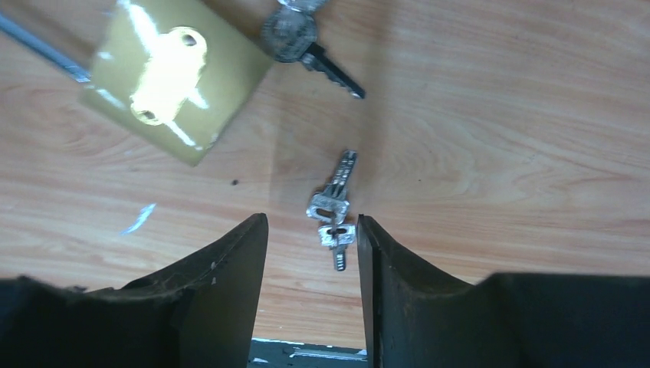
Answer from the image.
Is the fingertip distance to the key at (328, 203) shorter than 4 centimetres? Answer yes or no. yes
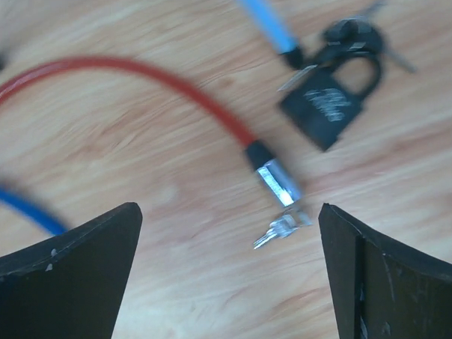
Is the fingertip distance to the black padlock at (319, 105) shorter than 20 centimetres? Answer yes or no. yes
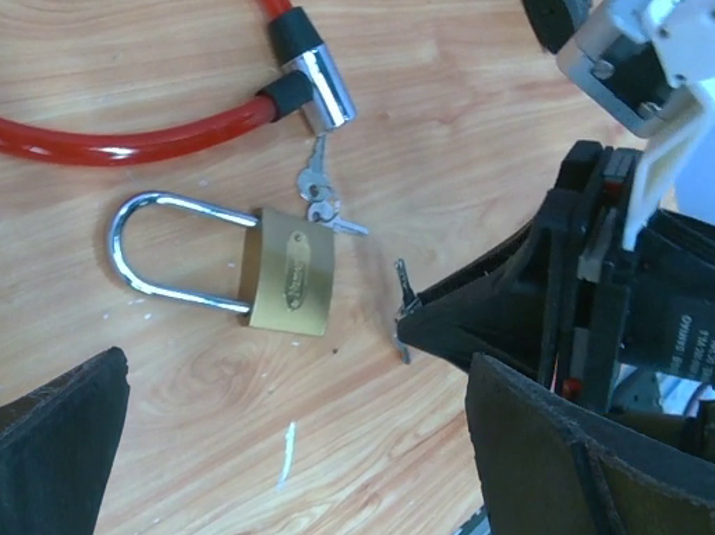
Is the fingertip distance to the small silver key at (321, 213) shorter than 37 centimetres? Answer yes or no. yes
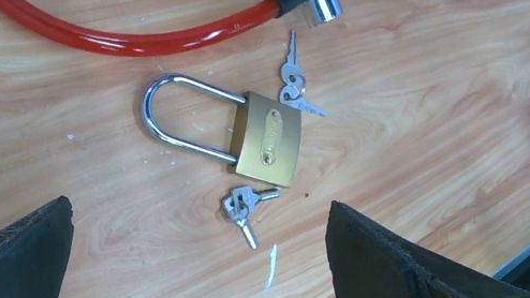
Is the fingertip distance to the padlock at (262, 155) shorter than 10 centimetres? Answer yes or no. no
